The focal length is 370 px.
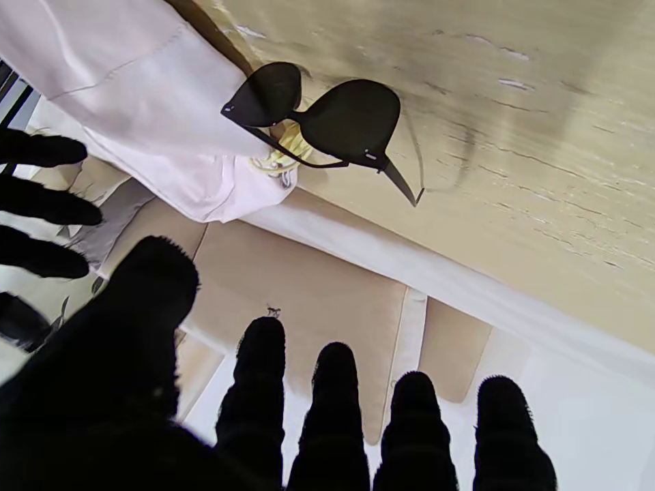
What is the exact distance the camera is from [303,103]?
32.2cm

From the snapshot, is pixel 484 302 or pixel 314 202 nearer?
pixel 484 302

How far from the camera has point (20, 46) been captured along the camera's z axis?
0.233 meters

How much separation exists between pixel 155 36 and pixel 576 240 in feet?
1.095

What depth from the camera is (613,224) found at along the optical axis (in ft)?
0.772

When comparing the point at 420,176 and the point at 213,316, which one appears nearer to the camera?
the point at 420,176

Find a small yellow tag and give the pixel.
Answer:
[295, 143]

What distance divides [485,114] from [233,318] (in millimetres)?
483

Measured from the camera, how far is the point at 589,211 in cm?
23.5

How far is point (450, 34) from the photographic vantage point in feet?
0.560

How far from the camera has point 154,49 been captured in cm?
25.4

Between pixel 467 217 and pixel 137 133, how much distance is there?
11.66 inches

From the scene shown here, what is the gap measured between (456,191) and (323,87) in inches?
5.52

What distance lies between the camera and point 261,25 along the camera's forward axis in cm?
25.0

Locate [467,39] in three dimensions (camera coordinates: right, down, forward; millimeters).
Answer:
(63, -93, 168)

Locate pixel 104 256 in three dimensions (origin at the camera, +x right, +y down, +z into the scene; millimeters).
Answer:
(-425, 20, 717)

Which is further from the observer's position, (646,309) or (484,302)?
(484,302)

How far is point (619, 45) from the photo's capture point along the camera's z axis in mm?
131
